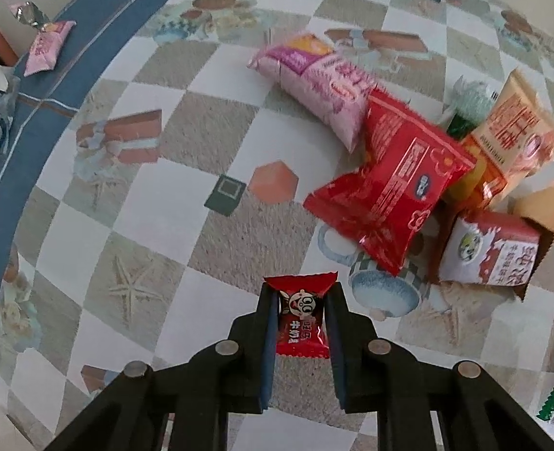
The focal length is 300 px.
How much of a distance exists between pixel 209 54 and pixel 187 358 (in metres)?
0.24

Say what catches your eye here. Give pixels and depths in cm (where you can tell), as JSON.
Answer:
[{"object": "small red candy", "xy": [302, 318], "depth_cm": 11.2}, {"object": "orange packet", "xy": [513, 139], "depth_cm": 12.6}, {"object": "red packet", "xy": [392, 187], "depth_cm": 13.9}, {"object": "small pink candy", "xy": [48, 47]}, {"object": "pink packet", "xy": [324, 86], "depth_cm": 16.6}]

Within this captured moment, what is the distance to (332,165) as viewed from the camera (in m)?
0.19

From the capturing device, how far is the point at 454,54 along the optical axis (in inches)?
8.31

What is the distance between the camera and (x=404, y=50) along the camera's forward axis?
0.21 meters

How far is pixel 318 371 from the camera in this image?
15.5cm

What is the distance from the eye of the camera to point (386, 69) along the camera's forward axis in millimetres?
209

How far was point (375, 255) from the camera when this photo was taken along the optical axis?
0.16 metres

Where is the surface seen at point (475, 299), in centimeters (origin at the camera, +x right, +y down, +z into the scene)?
(12.6, 4.9, 15.6)

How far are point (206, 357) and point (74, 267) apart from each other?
17.2 centimetres

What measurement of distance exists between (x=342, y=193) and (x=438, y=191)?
53 mm

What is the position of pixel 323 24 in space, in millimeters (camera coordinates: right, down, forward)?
(40, -185, 228)

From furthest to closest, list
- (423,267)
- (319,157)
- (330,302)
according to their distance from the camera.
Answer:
(319,157), (423,267), (330,302)

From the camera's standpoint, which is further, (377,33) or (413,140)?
(377,33)

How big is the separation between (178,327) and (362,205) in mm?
129

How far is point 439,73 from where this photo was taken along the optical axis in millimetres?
205

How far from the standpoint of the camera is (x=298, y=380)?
15.4 cm

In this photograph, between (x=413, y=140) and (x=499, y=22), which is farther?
(x=499, y=22)
